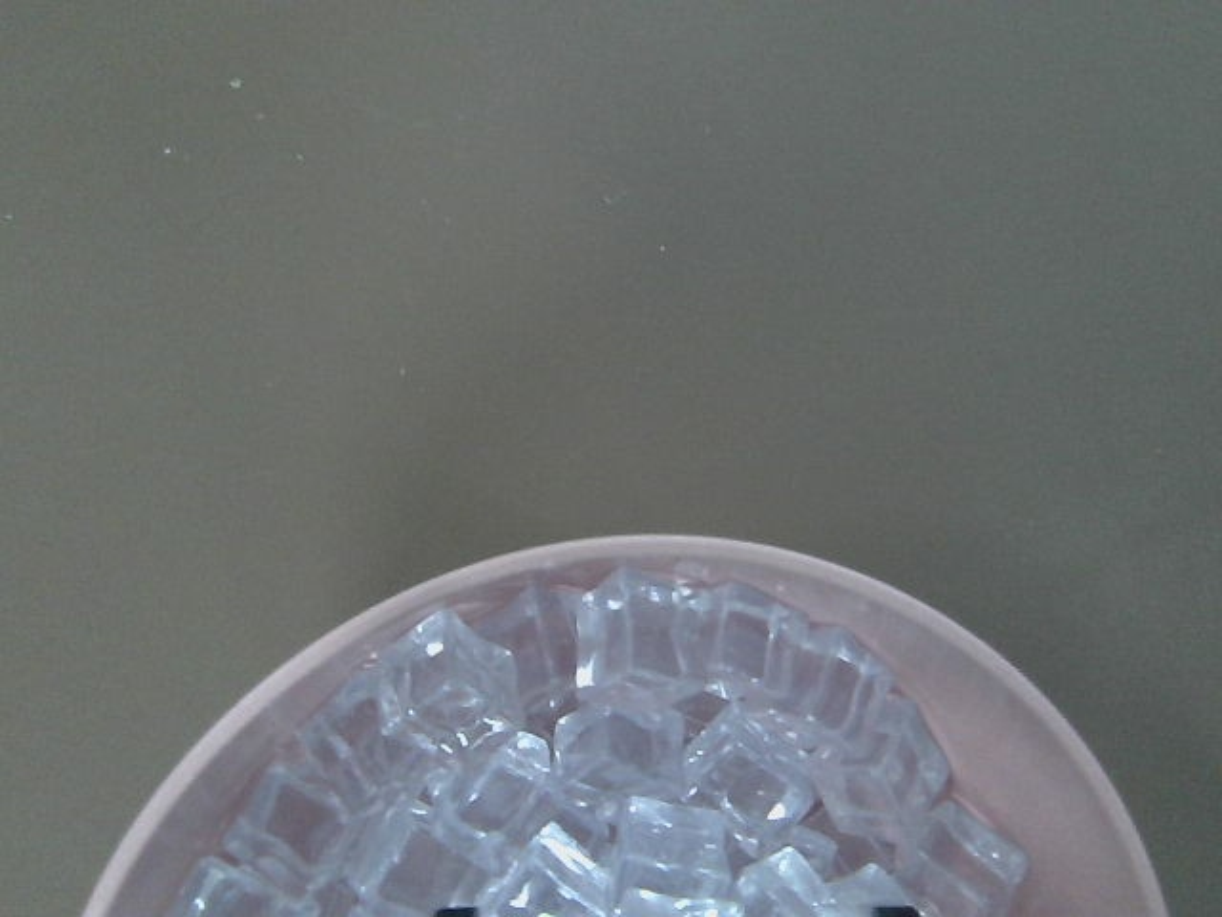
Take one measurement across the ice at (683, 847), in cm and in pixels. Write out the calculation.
Actual span ≈ 2.2 cm
Opposite edges: (615, 845), (724, 849)
Apparent span = √((724 − 615)² + (849 − 845)²) = 109 px
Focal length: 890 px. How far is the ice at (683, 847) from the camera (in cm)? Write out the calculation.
Depth = focal length × actual span ÷ apparent span = 890 × 2.2 ÷ 109 = 18.0 cm
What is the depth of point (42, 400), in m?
0.228
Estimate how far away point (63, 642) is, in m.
0.229
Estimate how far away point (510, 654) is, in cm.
17.7
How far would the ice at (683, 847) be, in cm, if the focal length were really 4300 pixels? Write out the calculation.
Depth = focal length × actual span ÷ apparent span = 4300 × 2.2 ÷ 109 = 86.8 cm
